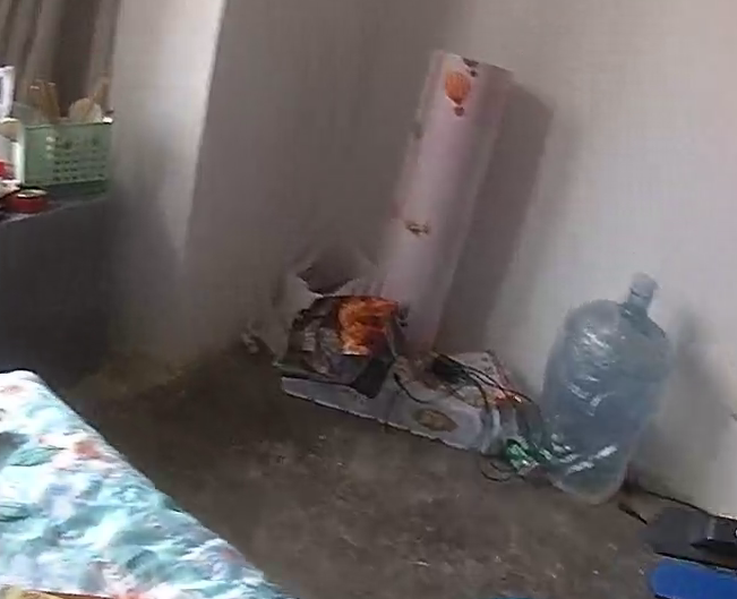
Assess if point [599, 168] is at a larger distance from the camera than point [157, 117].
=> Yes
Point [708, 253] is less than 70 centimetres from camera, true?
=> No
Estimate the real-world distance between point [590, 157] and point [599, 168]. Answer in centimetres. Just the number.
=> 3
